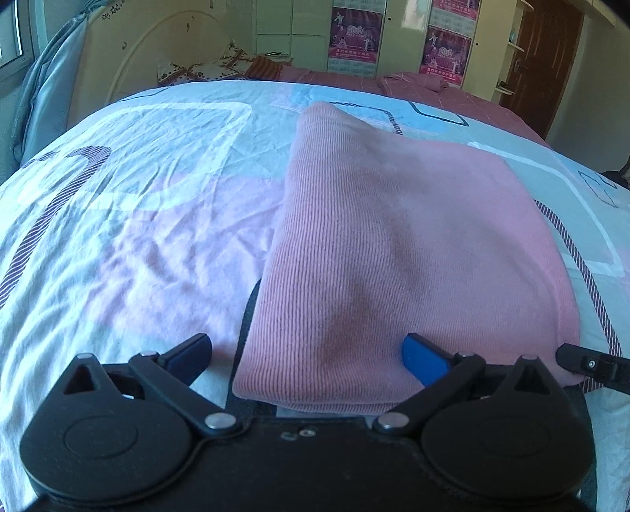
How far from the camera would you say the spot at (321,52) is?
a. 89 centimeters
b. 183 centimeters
b

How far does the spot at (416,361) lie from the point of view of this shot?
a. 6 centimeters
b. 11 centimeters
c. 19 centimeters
b

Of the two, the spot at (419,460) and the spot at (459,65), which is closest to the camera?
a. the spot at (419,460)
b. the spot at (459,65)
a

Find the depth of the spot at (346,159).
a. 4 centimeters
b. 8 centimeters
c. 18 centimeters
c

